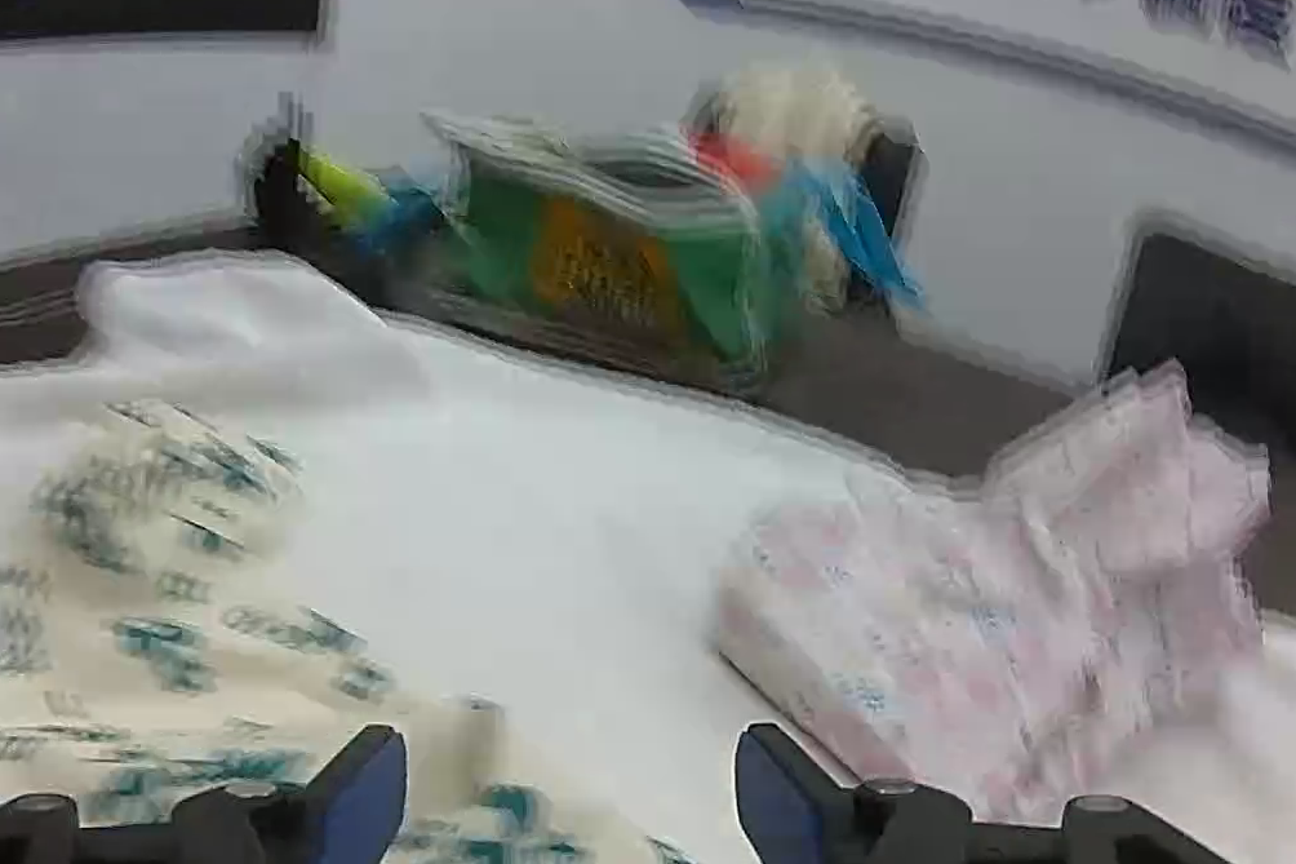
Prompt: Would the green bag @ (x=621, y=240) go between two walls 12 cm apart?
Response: no

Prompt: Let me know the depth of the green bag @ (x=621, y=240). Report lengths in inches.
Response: 27.4

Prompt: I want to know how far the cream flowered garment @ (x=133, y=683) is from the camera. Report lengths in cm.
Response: 31.7

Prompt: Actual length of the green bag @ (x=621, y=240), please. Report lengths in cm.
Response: 29.2

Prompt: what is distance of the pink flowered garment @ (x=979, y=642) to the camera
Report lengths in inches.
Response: 13.3

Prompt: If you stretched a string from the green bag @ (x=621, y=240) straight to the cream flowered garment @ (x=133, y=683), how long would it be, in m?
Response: 0.501

